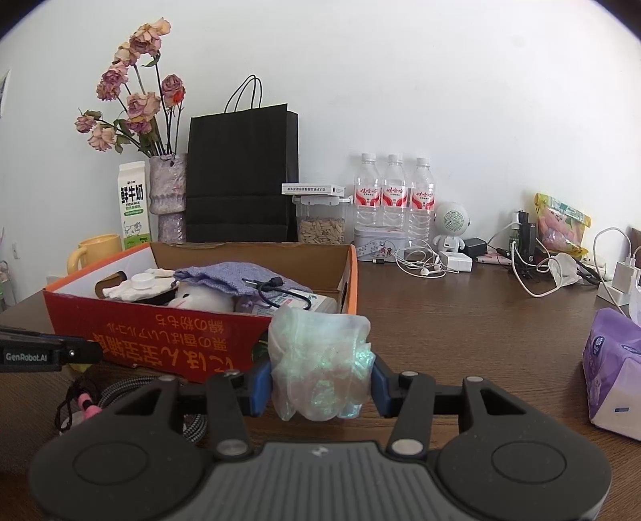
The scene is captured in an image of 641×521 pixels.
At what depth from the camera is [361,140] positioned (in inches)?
24.55

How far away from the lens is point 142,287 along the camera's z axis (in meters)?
0.29

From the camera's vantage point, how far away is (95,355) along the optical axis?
0.527ft

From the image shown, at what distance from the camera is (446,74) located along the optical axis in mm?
532

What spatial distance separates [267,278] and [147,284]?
0.14 metres

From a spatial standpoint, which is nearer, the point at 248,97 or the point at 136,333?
the point at 136,333

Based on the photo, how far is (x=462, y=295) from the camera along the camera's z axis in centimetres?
42.1

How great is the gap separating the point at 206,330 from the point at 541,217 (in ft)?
2.51

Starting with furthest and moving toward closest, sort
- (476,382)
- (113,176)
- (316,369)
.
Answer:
(113,176) → (316,369) → (476,382)

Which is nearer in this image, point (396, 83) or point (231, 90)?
point (396, 83)

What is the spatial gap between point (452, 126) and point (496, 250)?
319 mm

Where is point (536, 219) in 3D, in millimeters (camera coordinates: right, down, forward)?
(556, -182, 608)

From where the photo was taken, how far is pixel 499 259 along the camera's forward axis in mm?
608

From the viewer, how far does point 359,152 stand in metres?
0.63

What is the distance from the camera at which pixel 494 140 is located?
1.865ft

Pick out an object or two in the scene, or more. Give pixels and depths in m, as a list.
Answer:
- crumpled iridescent plastic bag (321, 361): 0.118 m

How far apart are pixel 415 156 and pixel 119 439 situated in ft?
2.34

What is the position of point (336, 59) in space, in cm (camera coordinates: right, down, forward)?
(3.7, -55.2, 55.8)
